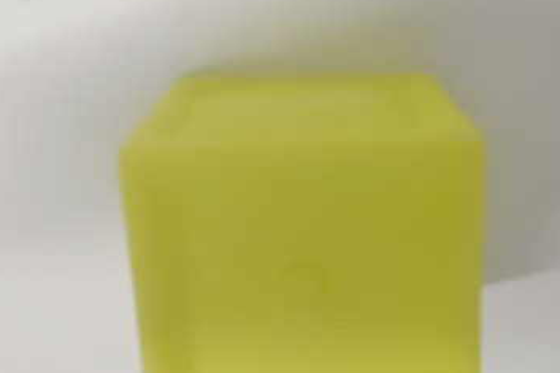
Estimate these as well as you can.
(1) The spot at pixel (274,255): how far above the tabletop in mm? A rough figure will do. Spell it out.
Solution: fifty-four millimetres
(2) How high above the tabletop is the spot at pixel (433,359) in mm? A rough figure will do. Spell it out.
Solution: fifty-four millimetres
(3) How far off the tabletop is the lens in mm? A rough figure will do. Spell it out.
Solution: one hundred sixty-three millimetres
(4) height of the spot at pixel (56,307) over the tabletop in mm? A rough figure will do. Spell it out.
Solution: zero millimetres
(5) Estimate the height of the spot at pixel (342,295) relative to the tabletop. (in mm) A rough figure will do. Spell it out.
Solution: fifty-four millimetres
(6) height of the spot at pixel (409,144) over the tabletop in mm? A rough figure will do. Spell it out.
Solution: fifty-four millimetres
